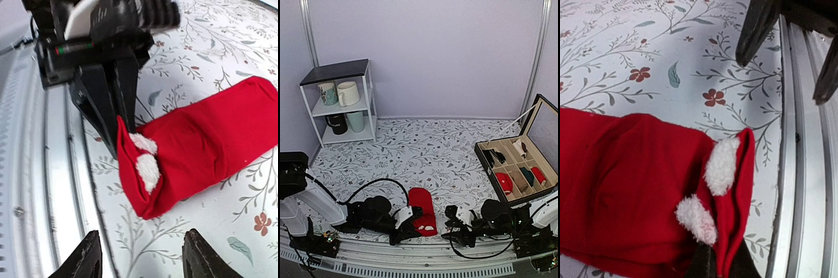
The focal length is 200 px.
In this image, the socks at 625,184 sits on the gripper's left.
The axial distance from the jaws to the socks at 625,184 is 0.006 m.
